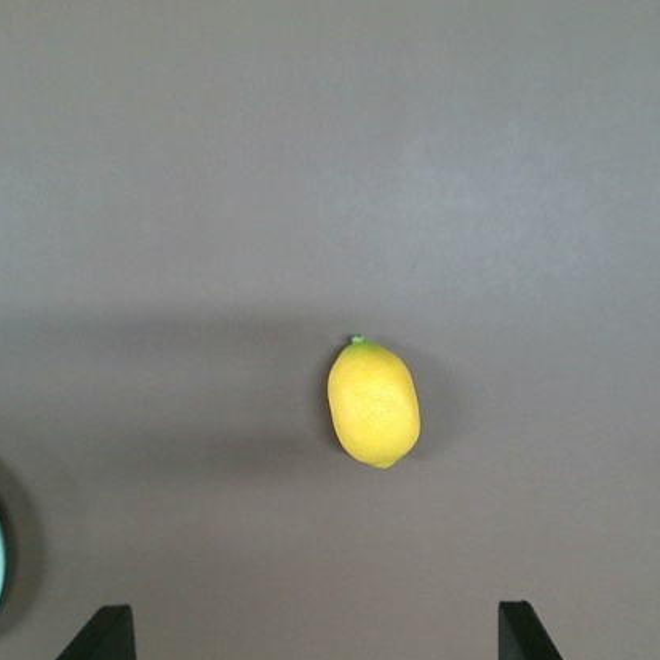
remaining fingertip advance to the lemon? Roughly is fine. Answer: 254 mm
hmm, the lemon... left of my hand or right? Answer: right
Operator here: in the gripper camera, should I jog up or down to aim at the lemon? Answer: up
